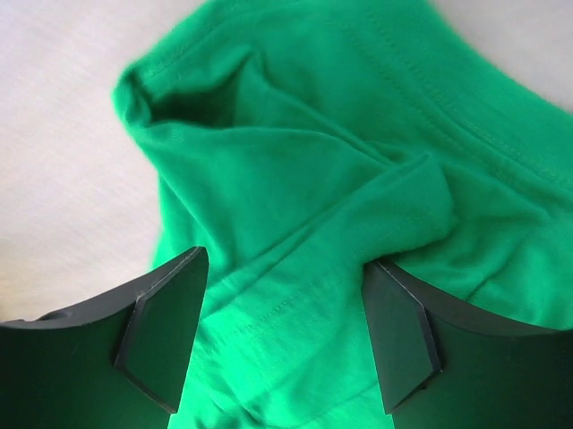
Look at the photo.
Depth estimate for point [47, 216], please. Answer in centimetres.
Roughly 26cm from the viewpoint.
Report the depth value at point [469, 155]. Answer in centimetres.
Around 12cm.
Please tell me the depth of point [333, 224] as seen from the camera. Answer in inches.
5in or so.
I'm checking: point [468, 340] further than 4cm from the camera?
yes
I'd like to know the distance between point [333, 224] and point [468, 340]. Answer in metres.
I'd say 0.08m.
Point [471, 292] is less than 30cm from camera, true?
yes
